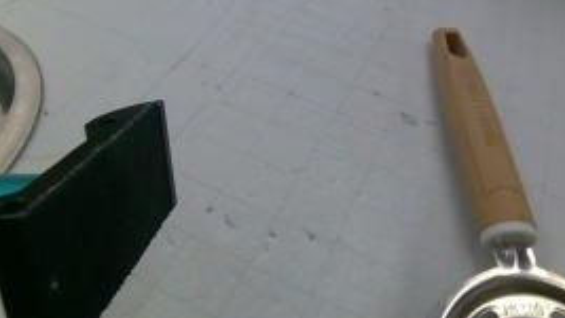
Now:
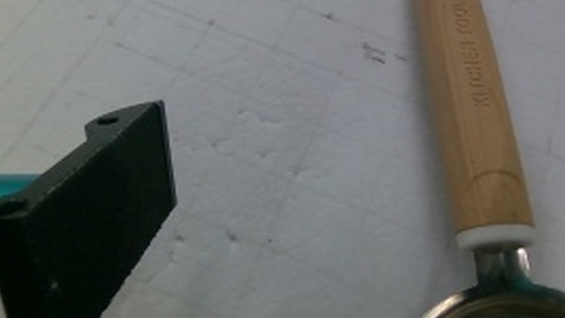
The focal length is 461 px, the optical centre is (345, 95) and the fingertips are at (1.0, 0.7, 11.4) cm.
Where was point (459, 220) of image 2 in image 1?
[480, 221]
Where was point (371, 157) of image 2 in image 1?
[411, 187]
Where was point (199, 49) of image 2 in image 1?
[283, 109]
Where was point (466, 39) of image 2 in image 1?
[478, 104]
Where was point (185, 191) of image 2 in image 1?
[275, 203]
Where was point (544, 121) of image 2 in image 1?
[539, 171]
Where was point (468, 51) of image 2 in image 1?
[480, 112]
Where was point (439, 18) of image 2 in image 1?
[457, 92]
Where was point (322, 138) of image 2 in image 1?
[375, 173]
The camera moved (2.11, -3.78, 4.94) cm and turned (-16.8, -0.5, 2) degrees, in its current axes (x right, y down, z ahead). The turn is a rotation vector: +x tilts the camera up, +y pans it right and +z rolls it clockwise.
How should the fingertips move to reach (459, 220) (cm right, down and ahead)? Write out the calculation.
Match in image 1: (480, 221)
Lens distortion: small
With the camera's turn undone = (480, 221) rotated by (16.8, 0.5, -2) degrees = (482, 78)
Disparity in y = 78 - 220 = -142 px
Pixels from centre = 78 - 95 = -17 px
Depth = (focal length * move down - pixels from centre * move ahead) / disparity = (461 * (-3.78) - (-17) * 4.94) / (-142) = (-1742.58 - (-83.98)) / (-142) = -1658.6 / (-142) = 11.7 cm
Right of the camera = (x - centre x) * depth / focal length = (459 - 345) * 11.7 / 461 = 2.9 cm
Down from the camera = (y - centre y) * depth / focal length = (220 - 95) * 11.7 / 461 = 3.2 cm
Offset = (right, down, depth) - fingertips = (2.9, 3.2, 11.7) - (1.0, 0.7, 11.4) = (1.9, 2.5, 0.3) cm
Between the fingers? no
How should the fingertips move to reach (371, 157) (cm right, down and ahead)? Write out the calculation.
Match in image 1: (411, 187)
Lens distortion: small
With the camera's turn undone = (411, 187) rotated by (16.8, 0.5, -2) degrees = (415, 48)
Disparity in y = 48 - 157 = -109 px
Pixels from centre = 48 - 95 = -47 px
Depth = (focal length * move down - pixels from centre * move ahead) / disparity = (461 * (-3.78) - (-47) * 4.94) / (-109) = (-1742.58 - (-232.18)) / (-109) = -1510.4 / (-109) = 13.9 cm
Right of the camera = (x - centre x) * depth / focal length = (371 - 345) * 13.9 / 461 = 0.8 cm
Down from the camera = (y - centre y) * depth / focal length = (157 - 95) * 13.9 / 461 = 1.9 cm
Offset = (right, down, depth) - fingertips = (0.8, 1.9, 13.9) - (1.0, 0.7, 11.4) = (-0.2, 1.2, 2.5) cm
Between the fingers? no
